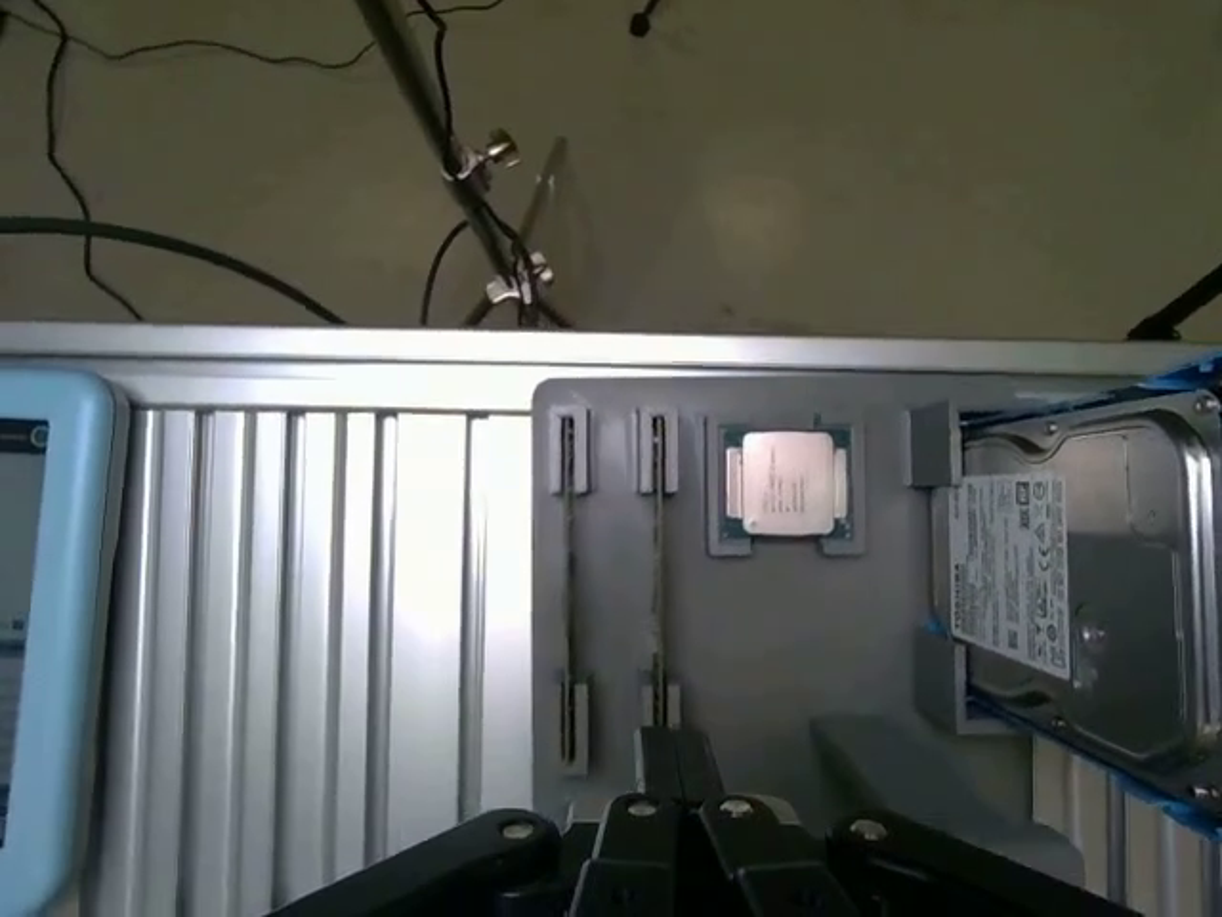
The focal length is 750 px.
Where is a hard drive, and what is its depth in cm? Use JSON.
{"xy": [1075, 539], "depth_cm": 21.7}
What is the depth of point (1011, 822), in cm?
19.2
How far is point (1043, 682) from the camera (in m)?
0.23
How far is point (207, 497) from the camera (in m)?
0.33
